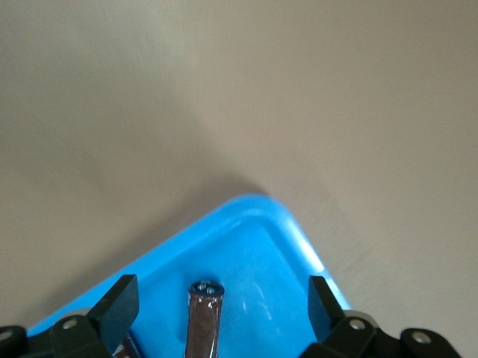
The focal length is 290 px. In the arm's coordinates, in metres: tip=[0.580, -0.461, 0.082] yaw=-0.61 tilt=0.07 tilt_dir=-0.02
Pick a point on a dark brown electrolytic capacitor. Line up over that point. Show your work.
Dark brown electrolytic capacitor: at (206, 294)
Where the gripper would land: (223, 254)
Gap right in the picture: about -0.013 m
Gap up in the picture: about -0.023 m
Picture right, in the arm's axes = (cos(yaw), sin(yaw)) = (cos(-0.61), sin(-0.61)) = (0.820, -0.573)
Picture up, in the arm's axes = (-sin(yaw), cos(yaw)) = (0.573, 0.820)
Move = gap right * picture right + gap up * picture up = -0.013 * (0.820, -0.573) + (-0.023) * (0.573, 0.820) = (-0.024, -0.011) m
Target = tip + move = (0.580, -0.461) + (-0.024, -0.011) = (0.556, -0.472) m
Distance to move = sqrt((-0.024)^2 + (-0.011)^2) = 0.026 m
Lined up to begin with (within 0.02 m)? 0.026 >= 0.02, so no
